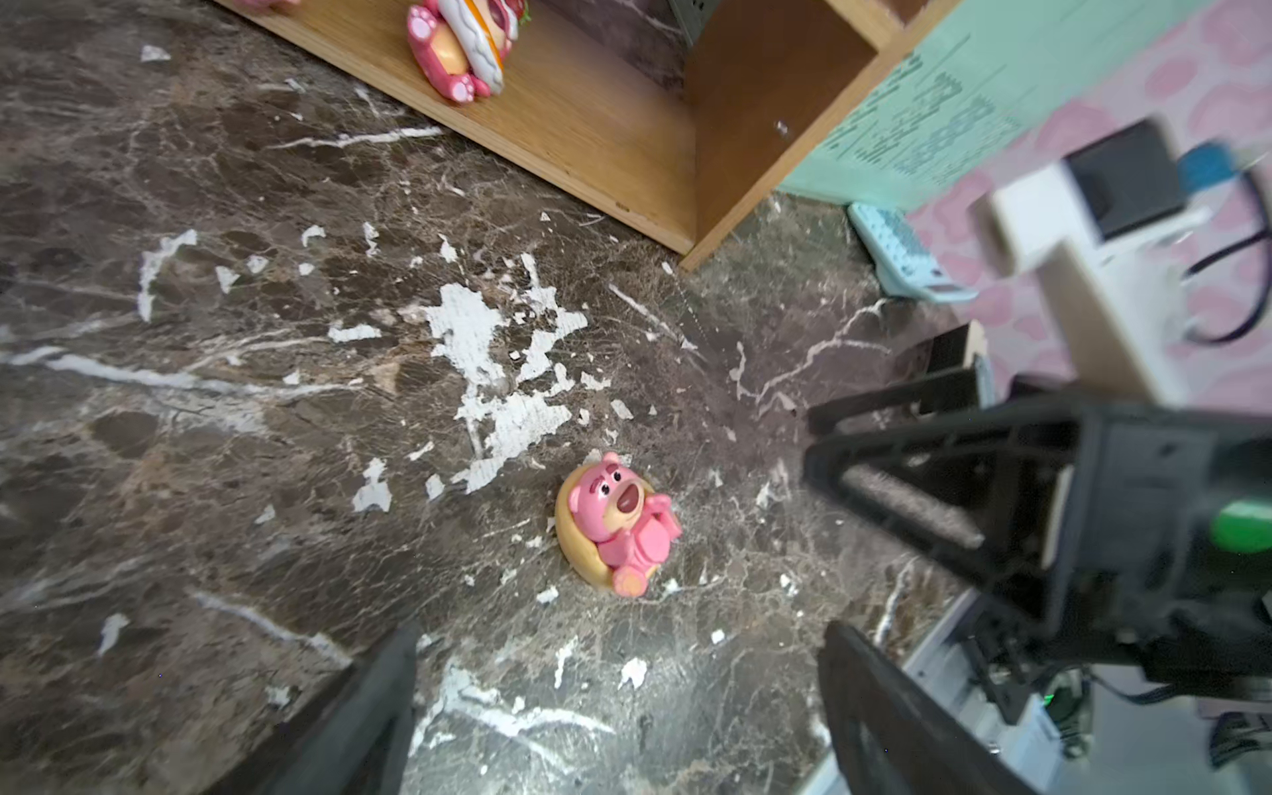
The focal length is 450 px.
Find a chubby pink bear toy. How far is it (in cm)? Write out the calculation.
Pixel: (625, 523)
Endpoints: (573, 488), (663, 561)
Size in the image = √((663 - 573)² + (561 - 488)²) = 116 px
Real size ≈ 5.3 cm
Distance = focal length × real size / size in the image = 450 × 5.3 / 116 = 20.6 cm
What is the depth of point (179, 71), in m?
0.21
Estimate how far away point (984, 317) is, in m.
0.64
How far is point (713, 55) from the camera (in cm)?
38.8
